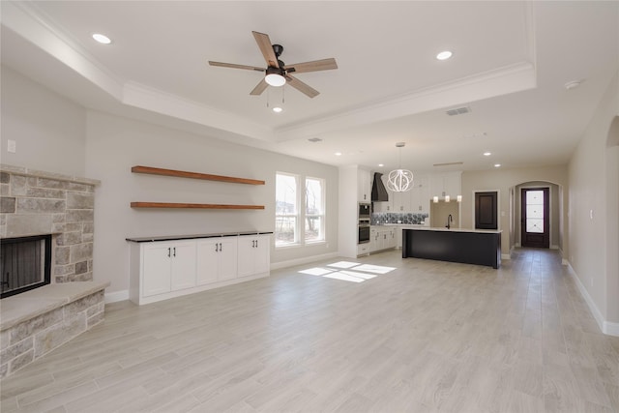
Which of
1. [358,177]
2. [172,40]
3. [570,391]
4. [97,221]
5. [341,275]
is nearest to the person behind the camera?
[570,391]

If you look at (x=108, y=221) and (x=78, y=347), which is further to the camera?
(x=108, y=221)

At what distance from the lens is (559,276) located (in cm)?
612

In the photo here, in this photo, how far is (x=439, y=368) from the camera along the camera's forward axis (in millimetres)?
2484

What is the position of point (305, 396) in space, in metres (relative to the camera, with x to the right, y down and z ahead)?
(-0.03, 1.36, 2.12)

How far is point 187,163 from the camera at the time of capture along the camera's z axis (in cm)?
507

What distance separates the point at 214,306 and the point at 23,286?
2.04 meters

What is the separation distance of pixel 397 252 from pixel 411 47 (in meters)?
7.64

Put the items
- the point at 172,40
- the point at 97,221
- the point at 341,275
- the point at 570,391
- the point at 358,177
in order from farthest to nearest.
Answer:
1. the point at 358,177
2. the point at 341,275
3. the point at 97,221
4. the point at 172,40
5. the point at 570,391

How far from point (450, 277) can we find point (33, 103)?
22.8ft

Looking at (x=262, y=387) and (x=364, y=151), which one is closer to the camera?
(x=262, y=387)

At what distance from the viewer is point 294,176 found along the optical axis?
24.1 feet

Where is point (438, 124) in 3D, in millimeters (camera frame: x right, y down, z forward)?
(1954, -1244, 4461)

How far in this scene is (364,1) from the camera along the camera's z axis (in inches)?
89.6

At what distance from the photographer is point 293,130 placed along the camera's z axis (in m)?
5.40

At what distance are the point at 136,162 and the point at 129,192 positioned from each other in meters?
0.48

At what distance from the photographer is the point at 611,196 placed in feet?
10.8

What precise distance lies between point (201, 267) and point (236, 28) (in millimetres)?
3527

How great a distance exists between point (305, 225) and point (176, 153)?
360cm

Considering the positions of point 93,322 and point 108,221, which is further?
point 108,221

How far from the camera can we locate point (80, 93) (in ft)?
11.4

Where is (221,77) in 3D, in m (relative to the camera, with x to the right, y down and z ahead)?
(-1.06, -1.54, 3.53)

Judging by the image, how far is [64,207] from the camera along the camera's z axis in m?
3.55
